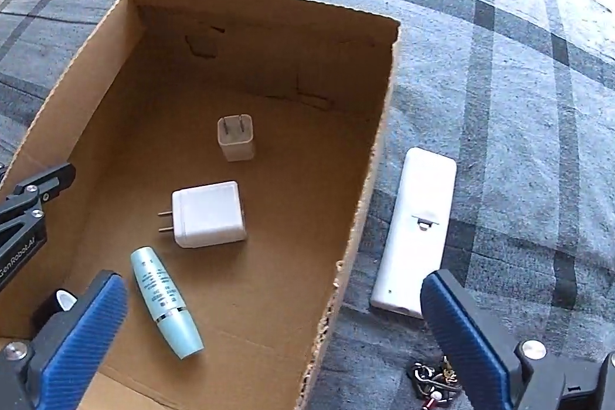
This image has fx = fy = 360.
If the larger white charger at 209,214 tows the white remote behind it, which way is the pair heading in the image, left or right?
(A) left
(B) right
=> (A) left
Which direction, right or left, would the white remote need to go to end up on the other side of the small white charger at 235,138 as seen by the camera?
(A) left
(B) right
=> (A) left
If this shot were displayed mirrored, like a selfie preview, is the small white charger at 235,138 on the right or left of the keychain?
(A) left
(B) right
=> (B) right
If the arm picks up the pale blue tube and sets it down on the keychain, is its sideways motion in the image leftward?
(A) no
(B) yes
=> (A) no
